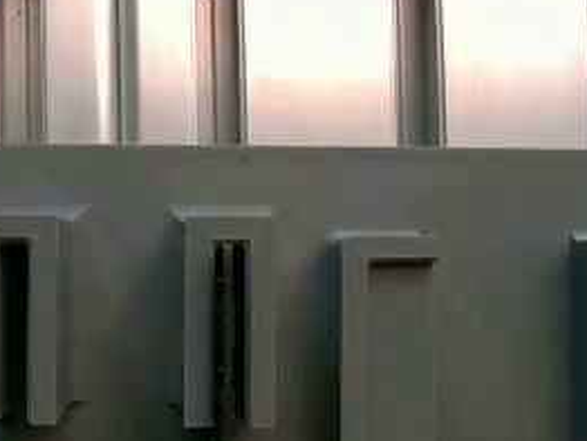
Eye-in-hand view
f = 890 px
| the slotted grey block at <200, 325> z-depth | 14.7 cm |
| larger camera distance point <220, 348> or point <422, 148> | point <422, 148> |
| closest between point <63, 269> and point <574, 32> | point <63, 269> |
| point <323, 305> distance from viewpoint | 17.1 cm |
| camera-to-point <317, 117> distance | 17.9 cm |
| point <399, 267> camera distance | 16.7 cm |
| est. distance the slotted grey block at <200, 325> to point <323, 305> | 3.1 cm |
